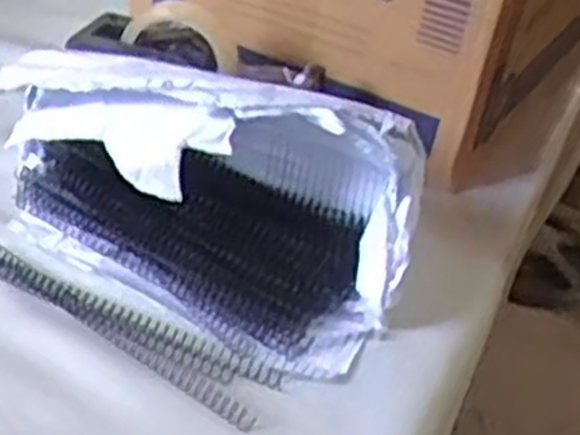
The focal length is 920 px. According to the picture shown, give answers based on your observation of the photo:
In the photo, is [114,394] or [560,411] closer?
[114,394]

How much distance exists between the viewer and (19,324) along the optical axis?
55.0cm

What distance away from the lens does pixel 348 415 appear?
53.5 cm

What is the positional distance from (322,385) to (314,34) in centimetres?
31.0

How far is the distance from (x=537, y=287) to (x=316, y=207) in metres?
1.432

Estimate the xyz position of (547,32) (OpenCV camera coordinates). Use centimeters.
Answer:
(25.4, -18.4, 94.0)

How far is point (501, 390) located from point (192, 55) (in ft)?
3.977

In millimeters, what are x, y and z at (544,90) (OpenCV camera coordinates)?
(233, -117, 874)

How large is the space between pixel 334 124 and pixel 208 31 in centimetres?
18.3

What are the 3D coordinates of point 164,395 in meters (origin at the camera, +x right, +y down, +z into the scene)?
(-0.070, 0.100, 0.517)

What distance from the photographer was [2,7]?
1.077 m

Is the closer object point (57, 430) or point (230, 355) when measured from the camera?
point (57, 430)

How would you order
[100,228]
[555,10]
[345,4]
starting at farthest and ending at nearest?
[555,10] → [345,4] → [100,228]

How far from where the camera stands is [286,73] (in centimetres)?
68.9

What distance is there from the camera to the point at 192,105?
0.546 m

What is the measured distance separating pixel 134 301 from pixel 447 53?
0.302m

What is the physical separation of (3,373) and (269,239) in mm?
192

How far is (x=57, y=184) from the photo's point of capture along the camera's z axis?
64.4 centimetres

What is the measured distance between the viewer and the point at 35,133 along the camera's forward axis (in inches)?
23.40

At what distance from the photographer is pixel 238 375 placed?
54.3 cm

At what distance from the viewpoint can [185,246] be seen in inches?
24.14

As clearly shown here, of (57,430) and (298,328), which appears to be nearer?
(57,430)

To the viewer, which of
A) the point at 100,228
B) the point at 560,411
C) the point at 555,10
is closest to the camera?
the point at 100,228
